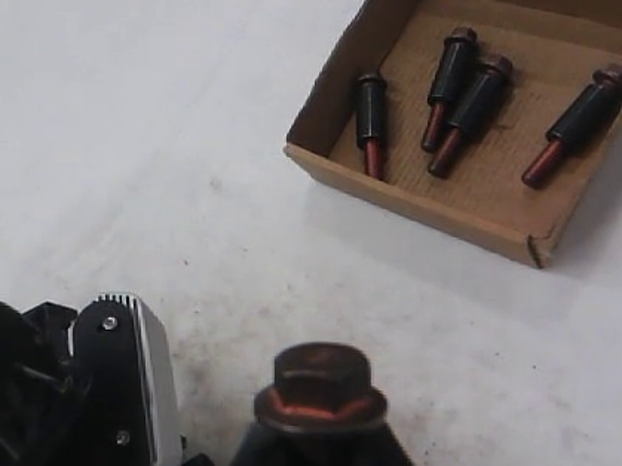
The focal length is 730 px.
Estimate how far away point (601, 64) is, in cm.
39.2
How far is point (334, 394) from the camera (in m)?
0.104
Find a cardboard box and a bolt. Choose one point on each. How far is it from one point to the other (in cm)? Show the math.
Cardboard box: at (564, 14), depth ≈ 41.0 cm
Bolt: at (597, 104), depth ≈ 36.9 cm
Gap across the image ≈ 6.0 cm
Depth gap = 41.0 - 36.9 = 4.1 cm
Distance = √(gap across the image² + depth gap²) = √(6.0² + 4.1²) = 7.3 cm
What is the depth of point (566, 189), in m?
0.376
